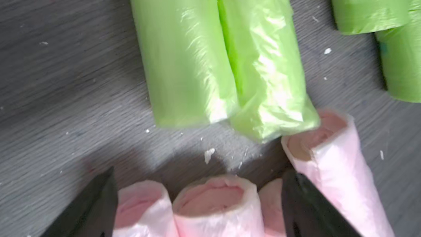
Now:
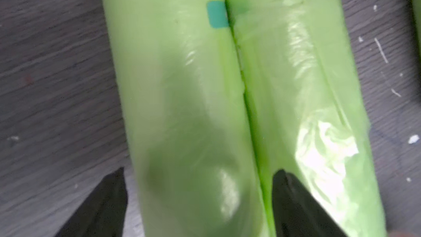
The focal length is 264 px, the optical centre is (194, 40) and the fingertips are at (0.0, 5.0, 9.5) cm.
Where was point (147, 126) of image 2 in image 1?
[153, 22]
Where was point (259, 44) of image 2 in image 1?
out of view
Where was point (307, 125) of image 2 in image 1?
[256, 10]
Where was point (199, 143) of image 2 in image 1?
[190, 32]
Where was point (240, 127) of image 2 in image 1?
[215, 23]
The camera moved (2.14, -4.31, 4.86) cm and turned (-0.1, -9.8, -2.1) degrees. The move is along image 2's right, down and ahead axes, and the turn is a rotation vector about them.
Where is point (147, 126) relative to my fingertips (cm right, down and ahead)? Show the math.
Match in image 1: (153, 22)
Lens distortion: small, but non-square pixels can throw off triangulation
Depth ≈ 8.8 cm
Right of the camera ≈ -1.6 cm
Down from the camera ≈ 2.7 cm
From the fingertips = (right, down, depth) − fingertips = (-1.6, 2.7, 8.8) − (0.0, 5.0, 9.5) = (-1.6, -2.3, -0.7) cm
Would closing now pinch that exact spot? no
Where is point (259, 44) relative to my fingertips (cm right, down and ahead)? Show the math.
Match in image 1: out of view, so can't triangulate
Depth ≈ 9.8 cm
Right of the camera = (x − centre x) × depth ÷ focal length = (259 − 194) × 9.8 ÷ 264 = 2.4 cm
Down from the camera = (y − centre y) × depth ÷ focal length = (44 − 40) × 9.8 ÷ 264 = 0.1 cm
From the fingertips = (right, down, depth) − fingertips = (2.4, 0.1, 9.8) − (0.0, 5.0, 9.5) = (2.4, -4.9, 0.3) cm
Would closing now pinch that exact spot? no
